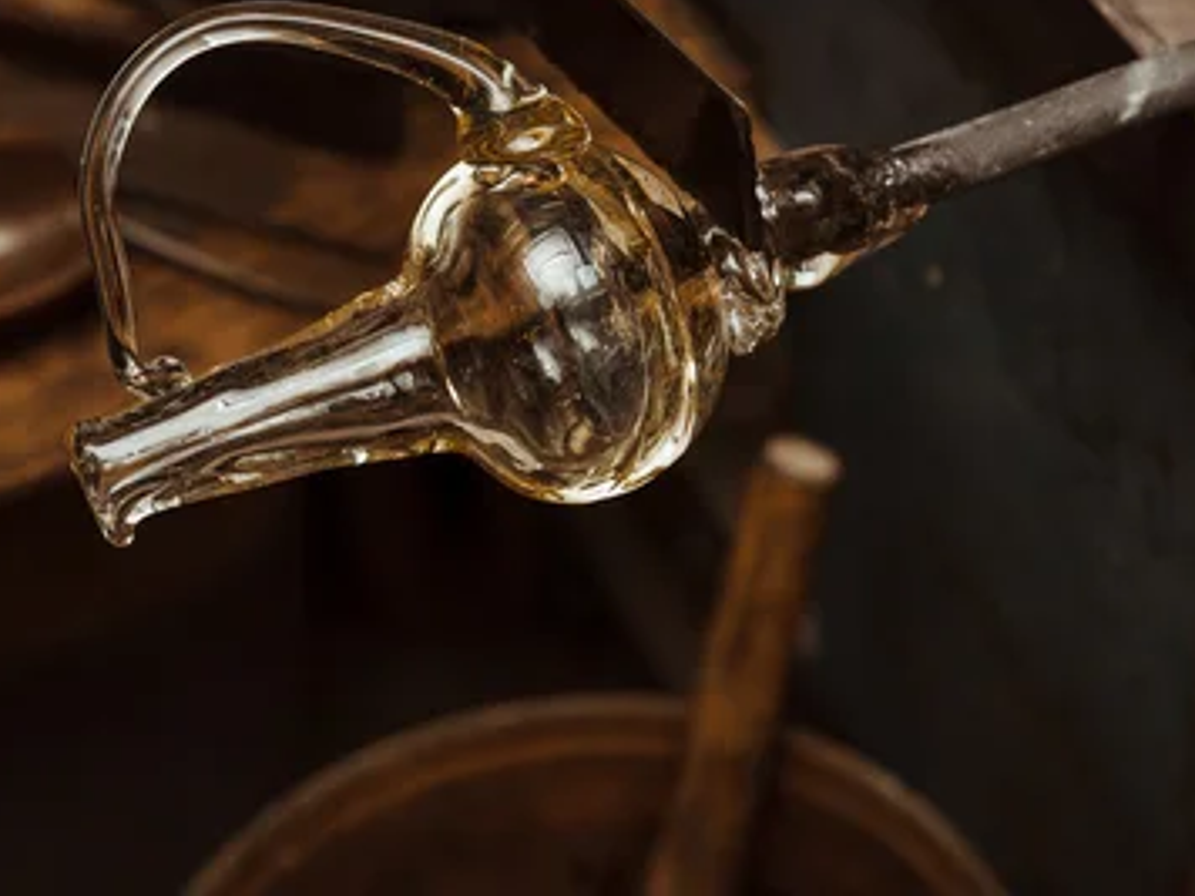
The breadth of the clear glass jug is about 10.6 cm.
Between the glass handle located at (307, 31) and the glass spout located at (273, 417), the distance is 9.6 cm.
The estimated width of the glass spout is 3.1 cm.
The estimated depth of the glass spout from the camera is 77.5 cm.
